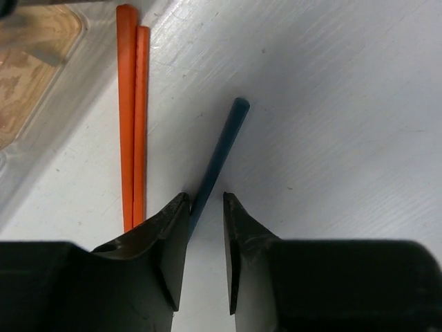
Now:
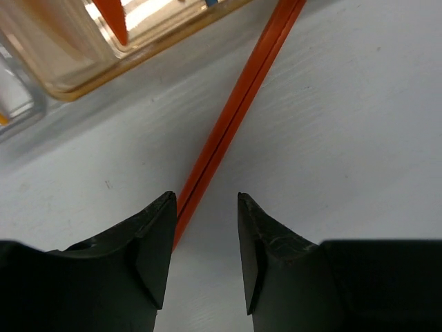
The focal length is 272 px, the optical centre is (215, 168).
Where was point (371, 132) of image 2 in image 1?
[299, 137]
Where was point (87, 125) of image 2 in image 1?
[16, 204]
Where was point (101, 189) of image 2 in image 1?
hidden
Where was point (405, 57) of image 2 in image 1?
[302, 47]
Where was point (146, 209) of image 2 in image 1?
on the gripper
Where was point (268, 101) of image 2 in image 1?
[166, 140]
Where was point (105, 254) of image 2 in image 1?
on the gripper
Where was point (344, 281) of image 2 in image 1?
on the gripper
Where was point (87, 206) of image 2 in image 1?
hidden
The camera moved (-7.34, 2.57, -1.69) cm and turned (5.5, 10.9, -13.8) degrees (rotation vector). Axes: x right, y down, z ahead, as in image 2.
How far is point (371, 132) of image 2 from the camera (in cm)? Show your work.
Same point in image 1: (299, 137)
Lens distortion: small
With the camera's turn undone = (299, 137) rotated by (-5.5, -10.9, 13.8) degrees = (247, 178)
Shift in x = 247 - 371 = -124 px
Pixels from centre = 247 - 215 = 32 px
Depth = (focal length * move right - pixels from centre * move ahead) / shift = (272 * (-7.34) - 32 * (-1.69)) / (-124) = (-1996.48 - (-54.08)) / (-124) = -1942.4 / (-124) = 15.7 cm
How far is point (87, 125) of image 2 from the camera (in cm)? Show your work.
Same point in image 1: (16, 204)
Lens distortion: small
With the camera's turn undone = (16, 204) rotated by (-5.5, -10.9, 13.8) degrees = (-87, 174)
Shift in x = -87 - 87 = -174 px
Pixels from centre = -87 - 215 = -302 px
Depth = (focal length * move right - pixels from centre * move ahead) / shift = (272 * (-7.34) - (-302) * (-1.69)) / (-174) = (-1996.48 - 510.38) / (-174) = -2506.86 / (-174) = 14.4 cm
